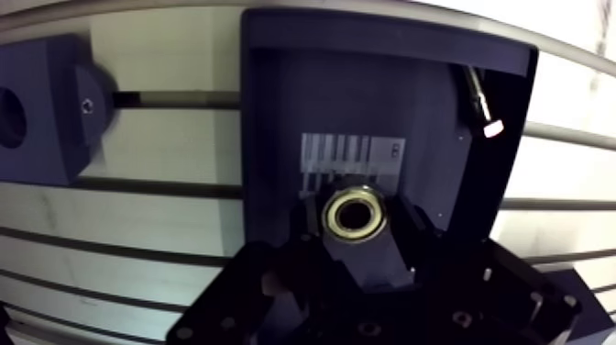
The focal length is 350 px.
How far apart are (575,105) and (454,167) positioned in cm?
9.4

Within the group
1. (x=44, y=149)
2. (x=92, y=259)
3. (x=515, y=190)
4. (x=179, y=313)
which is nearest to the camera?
(x=44, y=149)

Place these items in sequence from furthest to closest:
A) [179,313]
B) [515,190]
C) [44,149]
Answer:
[179,313] → [515,190] → [44,149]

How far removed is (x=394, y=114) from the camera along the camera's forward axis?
0.158 m

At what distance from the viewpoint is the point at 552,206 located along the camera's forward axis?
0.197 metres

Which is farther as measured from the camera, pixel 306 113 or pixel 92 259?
pixel 92 259

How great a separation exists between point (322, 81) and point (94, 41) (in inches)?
4.53

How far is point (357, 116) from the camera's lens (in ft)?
0.521

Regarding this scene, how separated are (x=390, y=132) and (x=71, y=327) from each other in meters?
0.310

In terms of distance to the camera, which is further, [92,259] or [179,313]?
[179,313]

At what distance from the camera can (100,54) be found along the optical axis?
15.0 cm

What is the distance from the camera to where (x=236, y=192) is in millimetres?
191

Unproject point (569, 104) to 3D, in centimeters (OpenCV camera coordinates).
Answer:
(16.3, -4.3, 15.9)

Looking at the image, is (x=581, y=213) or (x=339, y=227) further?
(x=581, y=213)

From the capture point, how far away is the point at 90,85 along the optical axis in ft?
0.482

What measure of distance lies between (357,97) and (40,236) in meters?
0.238

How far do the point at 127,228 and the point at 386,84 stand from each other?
0.167m

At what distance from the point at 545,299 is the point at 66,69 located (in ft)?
0.719

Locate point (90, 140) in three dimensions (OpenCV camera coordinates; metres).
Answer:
(-0.106, -0.018, 0.159)

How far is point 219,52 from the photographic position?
152 mm

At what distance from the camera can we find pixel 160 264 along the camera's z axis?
0.691 feet

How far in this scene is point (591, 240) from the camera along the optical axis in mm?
209

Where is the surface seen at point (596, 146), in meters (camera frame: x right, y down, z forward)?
(0.206, -0.020, 0.174)
